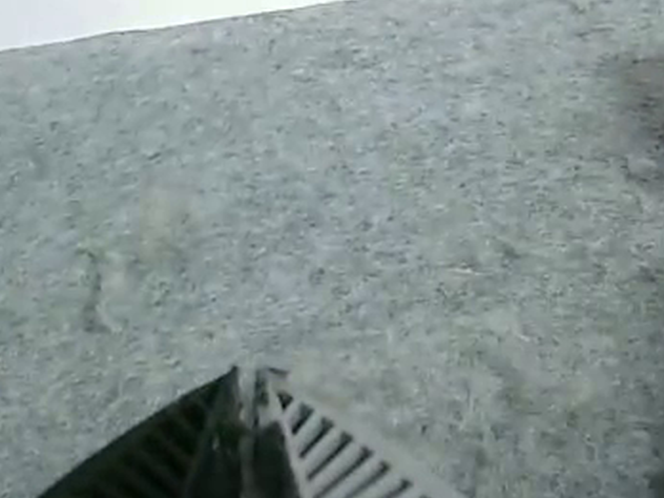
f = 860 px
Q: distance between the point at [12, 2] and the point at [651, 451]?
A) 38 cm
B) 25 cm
A

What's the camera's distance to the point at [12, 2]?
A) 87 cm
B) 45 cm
B

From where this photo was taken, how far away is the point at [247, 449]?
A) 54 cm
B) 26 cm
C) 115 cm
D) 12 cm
D

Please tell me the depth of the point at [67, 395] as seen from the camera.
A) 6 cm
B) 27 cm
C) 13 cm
B

